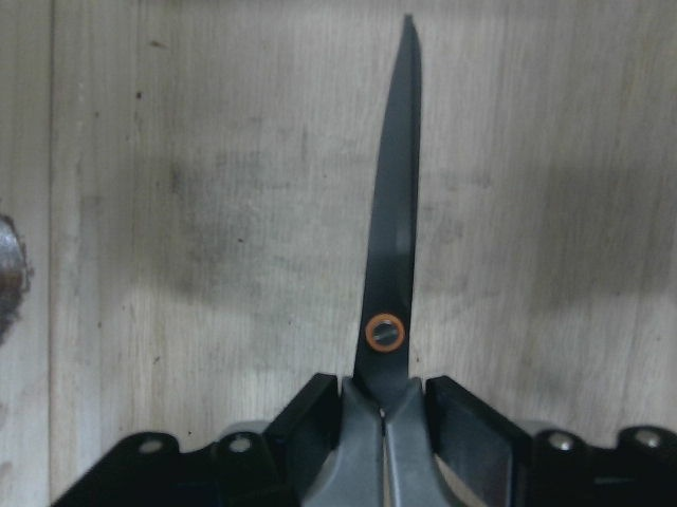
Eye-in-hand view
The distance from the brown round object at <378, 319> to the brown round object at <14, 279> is 10.3cm.
